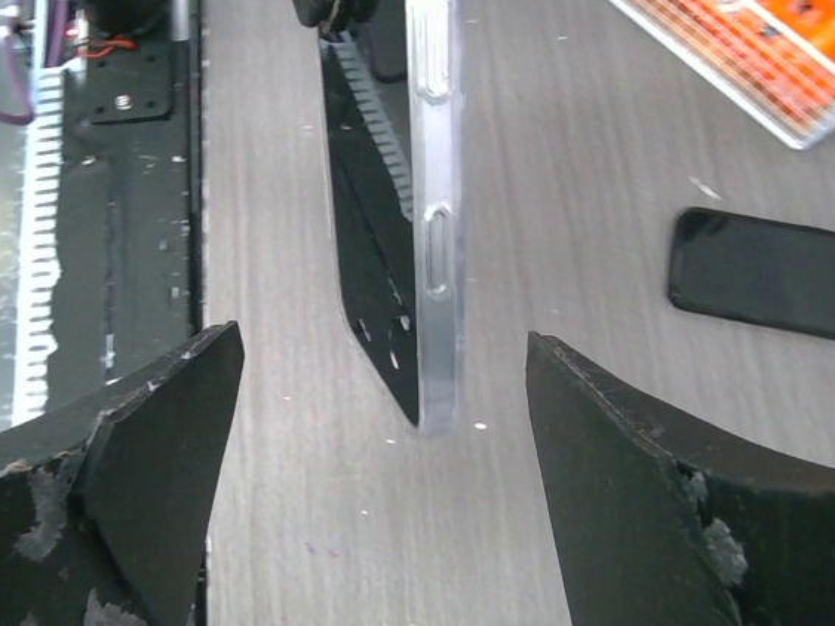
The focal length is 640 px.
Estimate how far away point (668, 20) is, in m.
0.492
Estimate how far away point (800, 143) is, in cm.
47.1
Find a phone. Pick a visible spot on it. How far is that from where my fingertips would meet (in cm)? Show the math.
Where the fingertips would meet: at (380, 344), depth ≈ 14.9 cm
Phone: at (767, 273), depth ≈ 44.6 cm
Ahead = object depth − fingertip depth = 44.6 − 14.9 = 29.7 cm
Right of the fingertips ≈ 26.5 cm
Down from the fingertips ≈ -1.6 cm
Straight-line distance = √(ahead² + right² + down²) = √(29.7² + 26.5² + (-1.6)²) = 39.8 cm
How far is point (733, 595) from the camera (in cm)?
6.2
